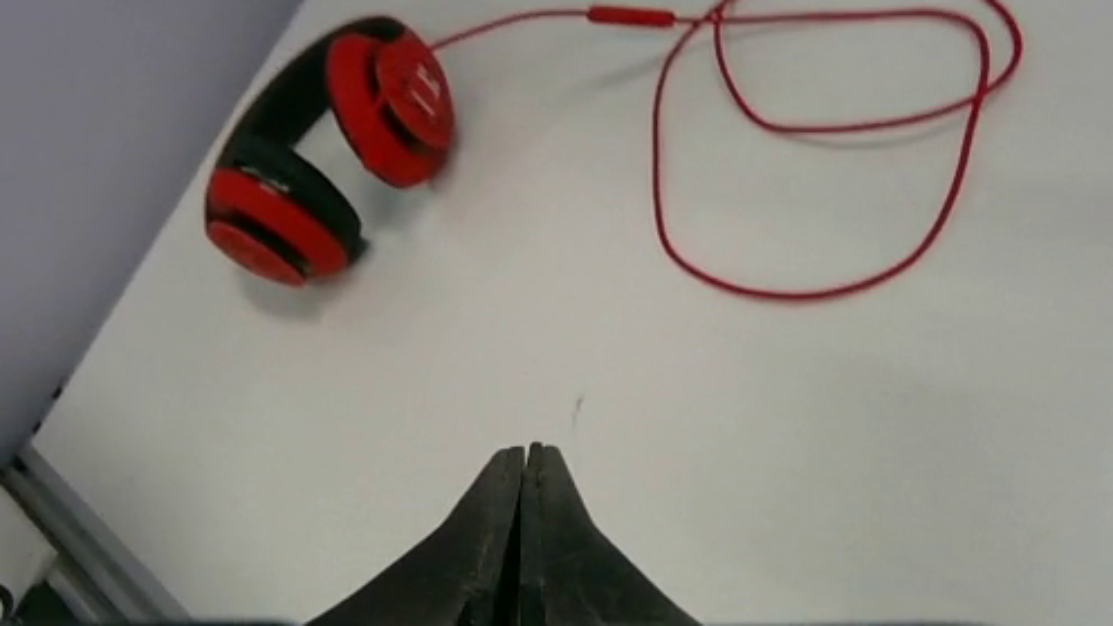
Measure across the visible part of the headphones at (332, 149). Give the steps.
Physical span ≈ 15.8 cm
Endpoints: (232, 257), (427, 47)
Span in pixels = sqrt((427 - 232)^2 + (257 - 47)^2) = 287 px
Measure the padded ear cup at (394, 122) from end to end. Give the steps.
Physical span ≈ 7.9 cm
Endpoints: (378, 38), (407, 186)
Span in pixels = sqrt((407 - 378)^2 + (186 - 38)^2) = 151 px
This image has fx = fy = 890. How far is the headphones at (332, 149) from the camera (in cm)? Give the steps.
Distance = focal length * physical span / span in pixels = 890 * 15.8 / 287 = 49.0 cm
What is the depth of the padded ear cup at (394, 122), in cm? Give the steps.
Distance = focal length * physical span / span in pixels = 890 * 7.9 / 151 = 46.6 cm
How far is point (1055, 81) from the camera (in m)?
0.333
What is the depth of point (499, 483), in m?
0.124
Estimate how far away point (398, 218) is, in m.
0.515
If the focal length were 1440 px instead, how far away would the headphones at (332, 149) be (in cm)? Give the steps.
Distance = focal length * physical span / span in pixels = 1440 * 15.8 / 287 = 79.3 cm
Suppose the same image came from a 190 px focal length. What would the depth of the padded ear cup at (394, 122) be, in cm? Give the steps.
Distance = focal length * physical span / span in pixels = 190 * 7.9 / 151 = 9.9 cm
